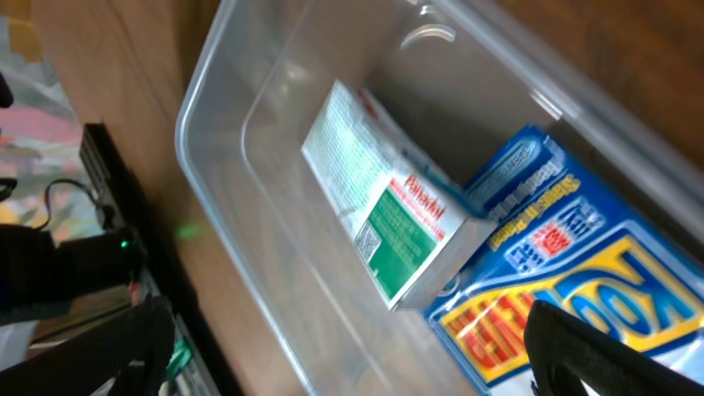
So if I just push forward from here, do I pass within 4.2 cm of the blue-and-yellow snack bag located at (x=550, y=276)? No
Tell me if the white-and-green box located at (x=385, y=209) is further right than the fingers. Yes
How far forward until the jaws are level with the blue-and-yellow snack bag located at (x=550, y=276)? About 3.9 cm
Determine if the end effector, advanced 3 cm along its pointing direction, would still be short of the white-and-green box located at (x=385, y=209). Yes
